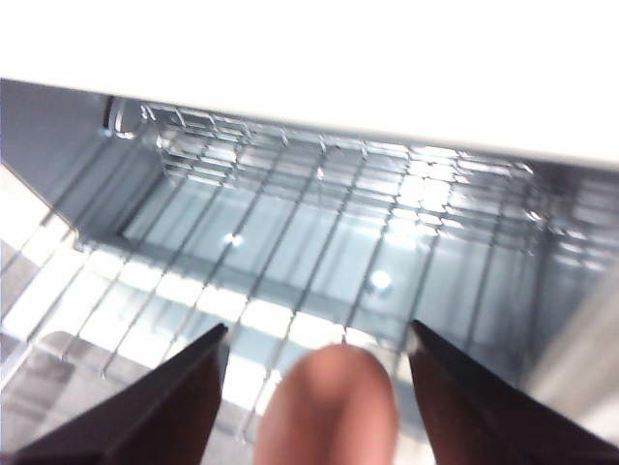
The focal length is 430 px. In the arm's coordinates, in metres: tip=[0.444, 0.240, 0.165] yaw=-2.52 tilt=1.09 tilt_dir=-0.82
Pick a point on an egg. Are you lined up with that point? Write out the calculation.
Egg: at (329, 408)
Spot straight below the gripper: (329, 354)
Offset right in the picture: about 0.001 m
Offset up in the picture: about -0.016 m
Picture right, in the arm's axes = (cos(yaw), sin(yaw)) = (cos(-2.52), sin(-2.52)) = (-0.813, -0.582)
Picture up, in the arm's axes = (-sin(yaw), cos(yaw)) = (0.582, -0.813)
Move = offset right * picture right + offset up * picture up = 0.001 * (-0.813, -0.582) + (-0.016) * (0.582, -0.813) = (-0.010, 0.012) m
Target = tip + move = (0.444, 0.240) + (-0.010, 0.012) = (0.434, 0.252) m
Distance to move = sqrt((-0.010)^2 + 0.012^2) = 0.016 m
Lined up (within 0.02 m)? 0.016 < 0.02, so yes
